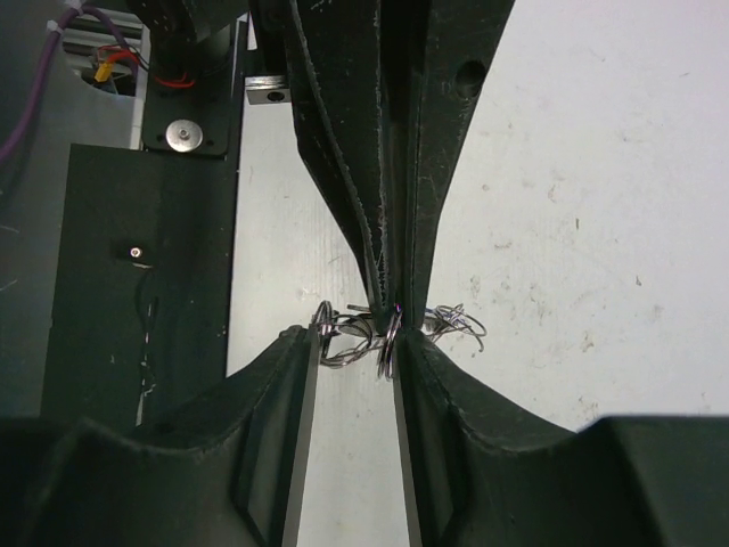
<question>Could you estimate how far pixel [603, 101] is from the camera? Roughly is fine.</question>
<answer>About 55 centimetres</answer>
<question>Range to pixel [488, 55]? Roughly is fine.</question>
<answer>About 12 centimetres</answer>
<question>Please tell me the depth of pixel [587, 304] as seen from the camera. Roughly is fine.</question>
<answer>About 50 centimetres</answer>
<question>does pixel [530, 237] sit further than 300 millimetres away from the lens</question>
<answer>Yes</answer>
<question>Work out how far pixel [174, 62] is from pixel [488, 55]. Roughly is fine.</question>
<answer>About 37 centimetres</answer>
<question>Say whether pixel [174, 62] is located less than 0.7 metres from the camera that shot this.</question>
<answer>Yes</answer>
